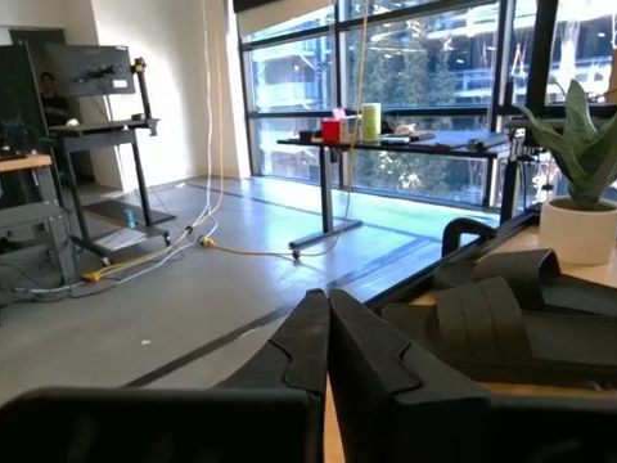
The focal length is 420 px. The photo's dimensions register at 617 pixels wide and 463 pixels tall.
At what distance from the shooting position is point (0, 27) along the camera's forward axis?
4048mm

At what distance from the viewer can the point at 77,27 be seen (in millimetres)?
4518

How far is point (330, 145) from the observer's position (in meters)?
2.570

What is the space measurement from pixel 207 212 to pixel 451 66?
270.4 centimetres

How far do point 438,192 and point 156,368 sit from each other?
9.934 feet

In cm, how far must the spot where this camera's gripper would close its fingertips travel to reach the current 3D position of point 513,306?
30.6

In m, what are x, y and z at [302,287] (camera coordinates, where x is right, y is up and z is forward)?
(-0.040, -0.345, 2.569)

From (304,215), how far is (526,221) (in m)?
3.347

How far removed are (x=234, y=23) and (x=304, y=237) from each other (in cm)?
332.6

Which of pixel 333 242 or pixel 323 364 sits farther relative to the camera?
pixel 333 242

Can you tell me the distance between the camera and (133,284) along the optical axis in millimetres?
2729

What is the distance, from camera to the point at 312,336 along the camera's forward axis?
0.249ft

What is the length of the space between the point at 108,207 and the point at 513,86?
3915 millimetres

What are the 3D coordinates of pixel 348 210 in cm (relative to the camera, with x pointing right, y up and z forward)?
(38.6, 20.4, 407.6)

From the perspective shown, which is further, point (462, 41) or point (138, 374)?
point (462, 41)

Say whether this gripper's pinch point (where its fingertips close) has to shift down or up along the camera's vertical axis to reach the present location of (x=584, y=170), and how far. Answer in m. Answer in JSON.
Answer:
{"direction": "up", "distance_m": 0.102}

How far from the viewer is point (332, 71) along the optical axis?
15.101 feet

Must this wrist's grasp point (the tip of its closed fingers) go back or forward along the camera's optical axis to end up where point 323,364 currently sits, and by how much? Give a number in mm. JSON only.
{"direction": "back", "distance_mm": 43}

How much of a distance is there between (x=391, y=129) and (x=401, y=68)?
1.595 m

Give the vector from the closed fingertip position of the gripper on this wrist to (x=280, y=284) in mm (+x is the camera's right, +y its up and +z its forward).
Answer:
(-182, -314, 2495)

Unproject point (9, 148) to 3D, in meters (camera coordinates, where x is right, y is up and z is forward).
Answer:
(-1.964, 0.545, 2.626)

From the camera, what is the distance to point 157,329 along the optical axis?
216.1cm

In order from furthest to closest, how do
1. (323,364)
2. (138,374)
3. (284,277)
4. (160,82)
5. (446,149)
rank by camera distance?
(160,82)
(284,277)
(446,149)
(138,374)
(323,364)

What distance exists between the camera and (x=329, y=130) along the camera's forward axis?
260.5 cm

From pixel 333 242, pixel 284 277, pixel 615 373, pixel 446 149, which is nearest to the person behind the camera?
pixel 615 373

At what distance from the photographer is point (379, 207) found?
13.587ft

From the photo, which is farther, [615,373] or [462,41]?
[462,41]
